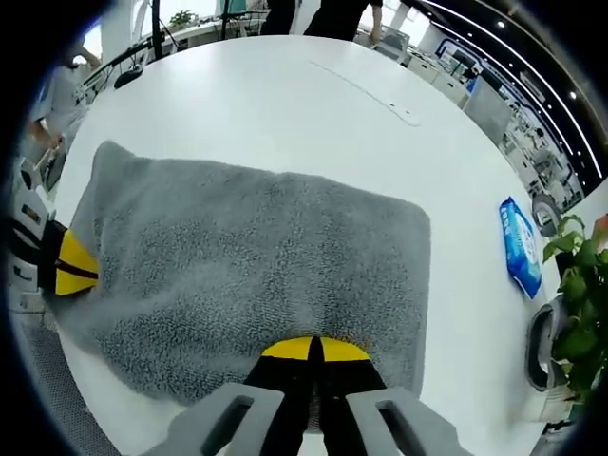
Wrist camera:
**Depth estimate for the towel @ (256, 256), please.**
Measured from the camera, the towel @ (256, 256) is 4.7 in away.

**From this vantage point, how far off is the white round desk @ (285, 104)?**
Relative to the camera, the white round desk @ (285, 104) sits at a depth of 8.2 in.

**Estimate depth: the point at (470, 304).**
The camera sees the point at (470, 304) at a depth of 6.1 in.

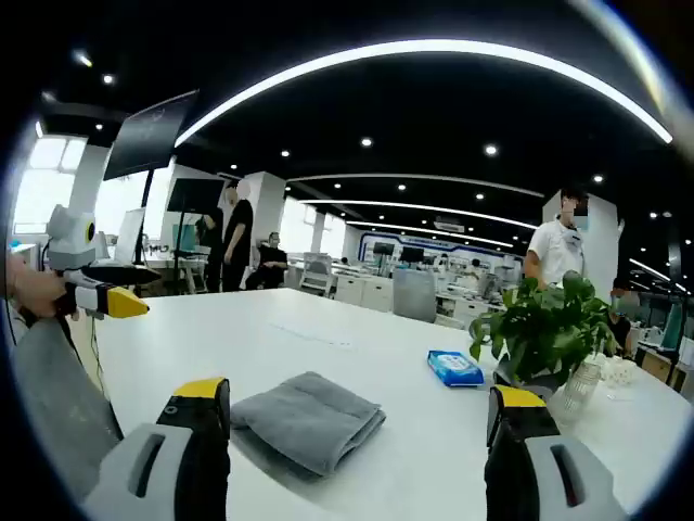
**Depth estimate for the point at (395, 231), please.**
Measured from the camera, the point at (395, 231) is 212.8 in away.

**From this vantage point, how far off is the point at (490, 249)?**
Relative to the camera, the point at (490, 249) sits at a depth of 192.3 in.

**Estimate depth: the point at (495, 166).**
The camera sees the point at (495, 166) at a depth of 108.1 in.

